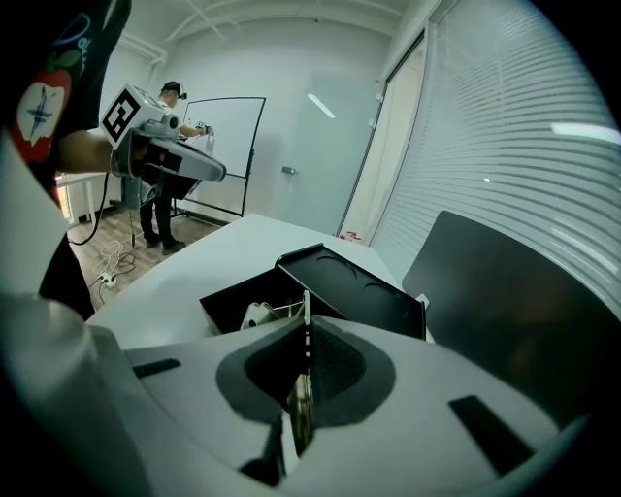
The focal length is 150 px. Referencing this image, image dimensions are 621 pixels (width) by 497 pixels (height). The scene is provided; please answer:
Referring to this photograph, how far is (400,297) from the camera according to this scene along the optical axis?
0.235m

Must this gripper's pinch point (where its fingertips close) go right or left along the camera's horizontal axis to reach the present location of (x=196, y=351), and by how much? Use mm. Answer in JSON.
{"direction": "left", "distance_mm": 41}

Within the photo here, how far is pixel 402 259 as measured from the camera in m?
0.455

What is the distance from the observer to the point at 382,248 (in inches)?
23.69

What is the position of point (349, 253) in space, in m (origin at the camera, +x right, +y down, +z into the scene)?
(0.153, 0.028, 0.534)

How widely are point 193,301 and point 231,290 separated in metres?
0.089

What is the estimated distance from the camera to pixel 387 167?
1498 millimetres

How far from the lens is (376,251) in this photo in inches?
25.13

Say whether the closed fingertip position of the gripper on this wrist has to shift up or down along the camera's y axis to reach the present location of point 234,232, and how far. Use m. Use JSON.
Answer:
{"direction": "up", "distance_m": 0.097}

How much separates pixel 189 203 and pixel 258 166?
1.314m

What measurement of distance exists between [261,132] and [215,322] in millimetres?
2061

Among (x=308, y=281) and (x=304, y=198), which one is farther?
(x=304, y=198)

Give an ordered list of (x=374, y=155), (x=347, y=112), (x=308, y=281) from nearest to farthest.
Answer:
(x=308, y=281), (x=347, y=112), (x=374, y=155)

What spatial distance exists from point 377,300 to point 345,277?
2.67 inches

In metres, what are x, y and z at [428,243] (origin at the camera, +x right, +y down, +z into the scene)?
(0.309, -0.008, 0.317)

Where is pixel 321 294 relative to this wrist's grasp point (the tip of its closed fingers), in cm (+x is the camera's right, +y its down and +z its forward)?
(2.5, 1.5, 9.3)

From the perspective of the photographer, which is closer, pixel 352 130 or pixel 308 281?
pixel 308 281

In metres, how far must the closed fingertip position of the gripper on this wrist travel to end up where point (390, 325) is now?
0.148

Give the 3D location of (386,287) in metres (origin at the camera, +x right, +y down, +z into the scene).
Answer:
(0.148, 0.080, 0.255)

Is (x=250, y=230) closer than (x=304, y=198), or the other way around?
(x=250, y=230)

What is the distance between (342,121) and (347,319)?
6.062ft

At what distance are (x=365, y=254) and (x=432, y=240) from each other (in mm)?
282

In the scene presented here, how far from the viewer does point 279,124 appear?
1418 mm

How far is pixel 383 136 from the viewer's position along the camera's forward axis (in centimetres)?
134.6

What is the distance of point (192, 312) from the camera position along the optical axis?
17.2 centimetres

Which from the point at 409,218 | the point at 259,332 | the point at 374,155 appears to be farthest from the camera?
the point at 374,155

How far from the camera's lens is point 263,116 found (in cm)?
139.9
